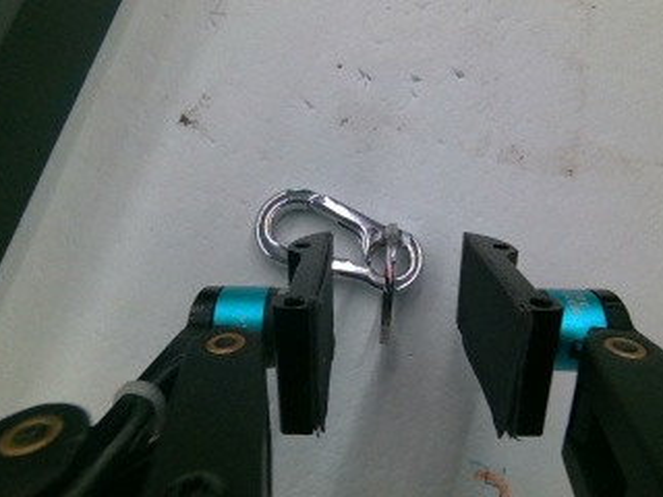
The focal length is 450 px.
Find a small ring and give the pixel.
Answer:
(388, 272)

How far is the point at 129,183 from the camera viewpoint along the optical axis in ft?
0.46

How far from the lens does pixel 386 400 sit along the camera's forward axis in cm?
12.0

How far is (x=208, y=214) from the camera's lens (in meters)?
0.14

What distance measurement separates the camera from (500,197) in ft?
0.43

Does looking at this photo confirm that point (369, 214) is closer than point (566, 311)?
No

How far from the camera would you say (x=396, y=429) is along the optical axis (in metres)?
0.12

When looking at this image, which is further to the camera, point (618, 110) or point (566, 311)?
point (618, 110)

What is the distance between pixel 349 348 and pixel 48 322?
86 millimetres

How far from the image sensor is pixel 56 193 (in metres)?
0.14

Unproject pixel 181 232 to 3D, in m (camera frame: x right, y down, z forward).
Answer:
(-0.044, -0.005, 0.136)

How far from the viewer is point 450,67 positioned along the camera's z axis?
0.14 meters

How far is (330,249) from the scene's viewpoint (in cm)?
9.6

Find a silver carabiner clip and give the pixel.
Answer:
(330,222)

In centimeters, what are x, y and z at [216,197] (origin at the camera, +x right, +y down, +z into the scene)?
(-3.4, -1.5, 13.8)

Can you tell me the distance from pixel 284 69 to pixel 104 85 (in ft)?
0.19

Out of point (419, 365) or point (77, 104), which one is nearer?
point (419, 365)

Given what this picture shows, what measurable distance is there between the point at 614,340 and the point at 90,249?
135 mm

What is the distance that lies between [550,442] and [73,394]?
0.421 ft
